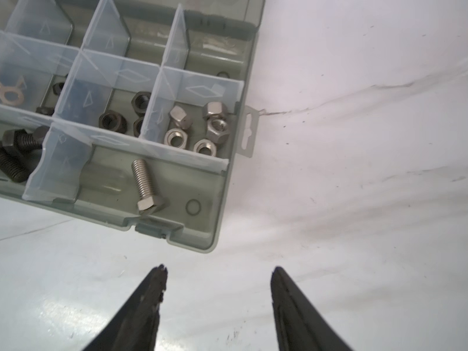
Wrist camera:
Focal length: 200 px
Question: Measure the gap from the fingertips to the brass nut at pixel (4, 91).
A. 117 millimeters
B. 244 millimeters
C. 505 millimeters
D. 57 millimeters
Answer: B

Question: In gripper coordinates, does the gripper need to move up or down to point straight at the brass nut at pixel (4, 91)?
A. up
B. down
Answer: A

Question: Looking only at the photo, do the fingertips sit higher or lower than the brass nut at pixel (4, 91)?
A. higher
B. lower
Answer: B

